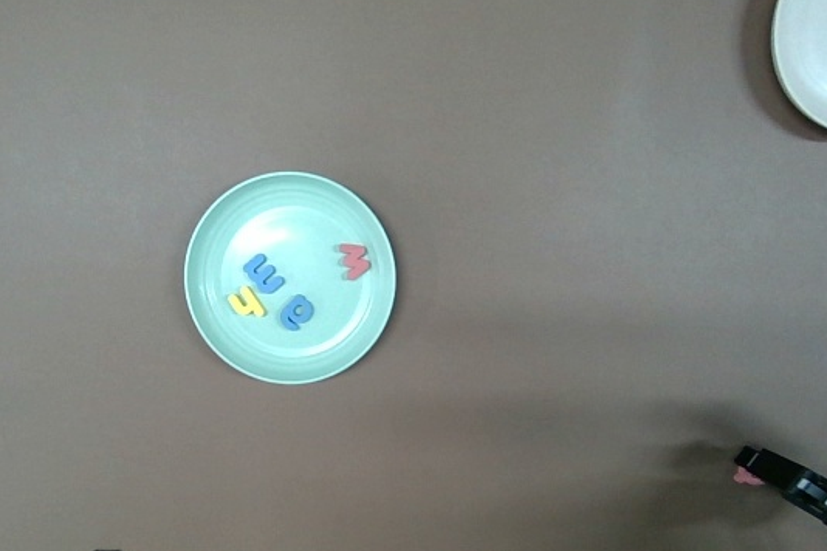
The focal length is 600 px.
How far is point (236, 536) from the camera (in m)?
0.638
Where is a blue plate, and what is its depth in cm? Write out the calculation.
Pixel: (291, 270)
Endpoints: (290, 172), (290, 383)
Span in pixels = 383 − 172 = 211 px
Actual span ≈ 19.8 cm
Depth = focal length × actual span ÷ span in pixels = 600 × 19.8 ÷ 211 = 56.3 cm
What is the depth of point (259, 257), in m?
0.577
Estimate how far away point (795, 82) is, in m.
0.545
